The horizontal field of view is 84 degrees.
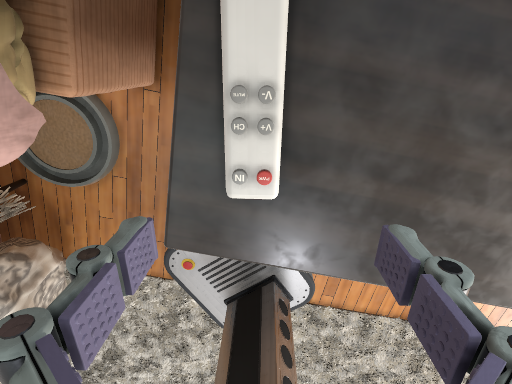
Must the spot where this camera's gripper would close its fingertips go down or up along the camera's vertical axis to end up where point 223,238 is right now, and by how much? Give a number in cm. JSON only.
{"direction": "down", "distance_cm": 2.7}

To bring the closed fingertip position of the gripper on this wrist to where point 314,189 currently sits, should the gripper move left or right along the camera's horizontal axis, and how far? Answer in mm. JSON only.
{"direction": "right", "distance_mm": 53}

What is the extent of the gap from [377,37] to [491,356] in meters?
0.230

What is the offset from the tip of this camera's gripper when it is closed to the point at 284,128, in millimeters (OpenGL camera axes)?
(21, 81, -121)

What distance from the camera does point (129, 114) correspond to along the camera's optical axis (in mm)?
1032

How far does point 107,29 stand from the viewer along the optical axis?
640 mm

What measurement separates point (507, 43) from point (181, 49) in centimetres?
26.0

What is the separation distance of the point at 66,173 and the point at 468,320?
50.34 inches

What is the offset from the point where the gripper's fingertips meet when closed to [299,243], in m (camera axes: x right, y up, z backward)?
(0.042, -0.032, -0.170)

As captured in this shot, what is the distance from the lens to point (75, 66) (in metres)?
0.557

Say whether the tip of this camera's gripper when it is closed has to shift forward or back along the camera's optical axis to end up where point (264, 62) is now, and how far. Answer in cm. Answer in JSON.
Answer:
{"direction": "forward", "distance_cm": 8.2}

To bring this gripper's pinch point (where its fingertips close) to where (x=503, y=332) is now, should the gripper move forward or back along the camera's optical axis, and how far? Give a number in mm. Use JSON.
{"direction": "back", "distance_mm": 61}

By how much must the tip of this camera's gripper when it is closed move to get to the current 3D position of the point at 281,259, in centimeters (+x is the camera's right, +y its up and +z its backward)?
(2.4, -5.2, -17.9)

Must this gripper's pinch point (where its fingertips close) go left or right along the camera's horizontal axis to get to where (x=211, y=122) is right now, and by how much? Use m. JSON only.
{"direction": "left", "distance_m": 0.045}

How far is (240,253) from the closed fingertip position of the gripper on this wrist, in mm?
185

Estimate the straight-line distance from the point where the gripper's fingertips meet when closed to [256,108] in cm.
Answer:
13.2

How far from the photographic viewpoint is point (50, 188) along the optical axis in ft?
3.815

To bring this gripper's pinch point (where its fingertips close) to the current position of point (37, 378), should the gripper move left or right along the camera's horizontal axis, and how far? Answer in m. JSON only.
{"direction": "left", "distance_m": 0.055}

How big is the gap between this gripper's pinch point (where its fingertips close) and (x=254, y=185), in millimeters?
127

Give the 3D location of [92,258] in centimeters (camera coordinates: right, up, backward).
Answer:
(-5.9, -2.4, -10.3)
